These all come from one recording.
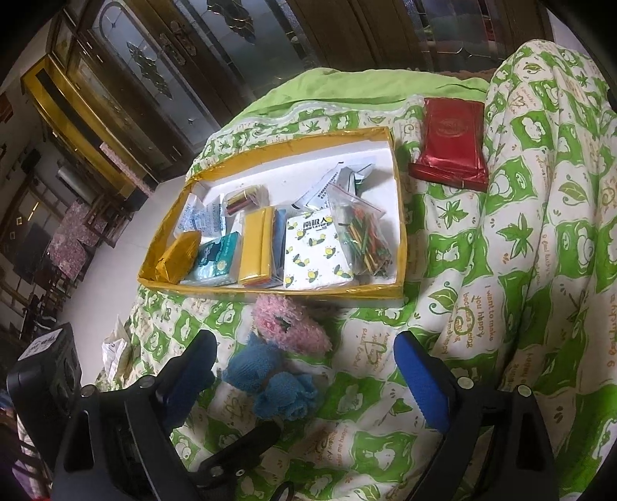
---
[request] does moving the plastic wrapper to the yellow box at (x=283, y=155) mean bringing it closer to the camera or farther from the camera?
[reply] farther
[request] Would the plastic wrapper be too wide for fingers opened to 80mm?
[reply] no
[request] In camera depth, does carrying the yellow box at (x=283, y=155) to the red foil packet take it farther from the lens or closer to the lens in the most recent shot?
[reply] closer
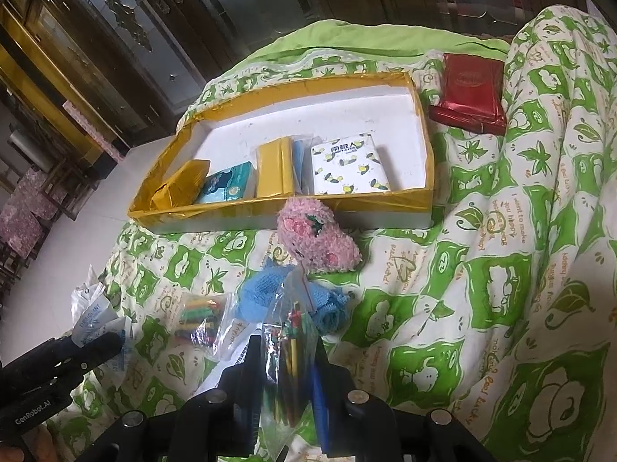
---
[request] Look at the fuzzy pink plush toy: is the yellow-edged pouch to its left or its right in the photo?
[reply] left
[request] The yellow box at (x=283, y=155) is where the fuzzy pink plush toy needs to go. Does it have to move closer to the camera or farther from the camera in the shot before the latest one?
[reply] farther
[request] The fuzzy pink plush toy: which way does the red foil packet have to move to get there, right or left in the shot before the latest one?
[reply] left
